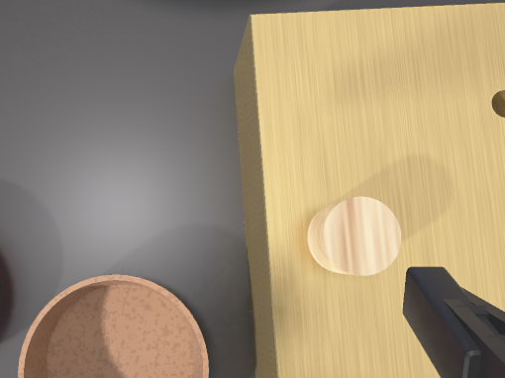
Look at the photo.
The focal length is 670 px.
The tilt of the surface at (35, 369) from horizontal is 84 deg.
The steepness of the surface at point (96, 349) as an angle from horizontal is 0 deg.
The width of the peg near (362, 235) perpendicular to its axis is 0.025 m.
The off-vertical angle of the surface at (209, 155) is 90 deg.
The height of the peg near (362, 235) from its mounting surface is 0.027 m.
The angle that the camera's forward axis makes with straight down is 8 deg.
